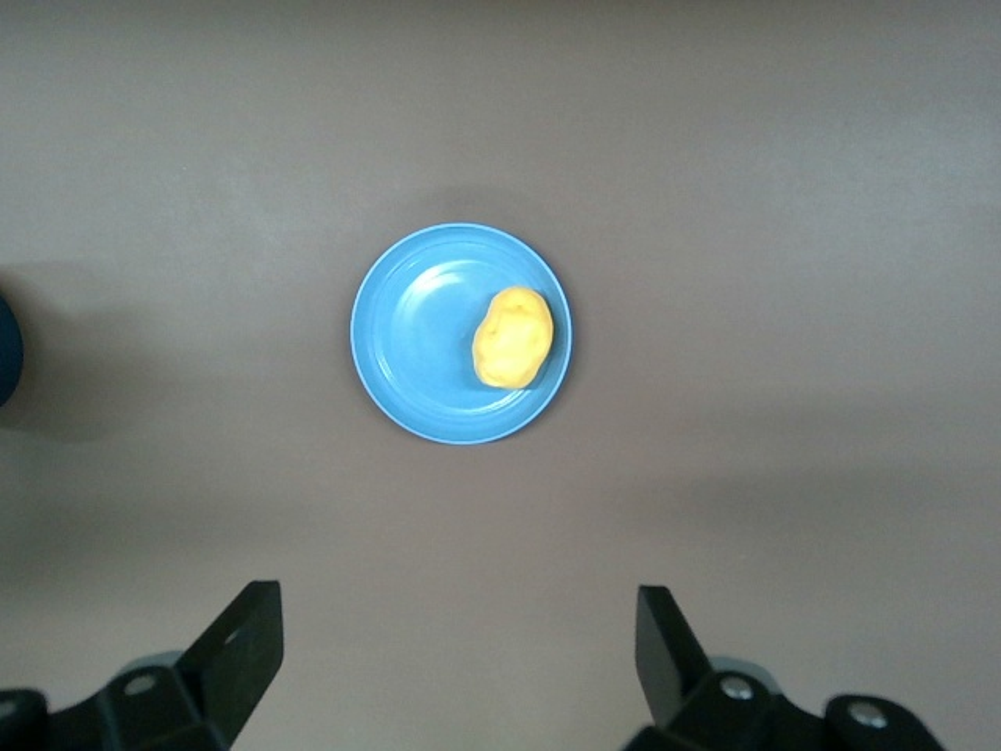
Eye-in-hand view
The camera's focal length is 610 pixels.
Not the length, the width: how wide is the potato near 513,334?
6.4 cm
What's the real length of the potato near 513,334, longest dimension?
9.0 cm
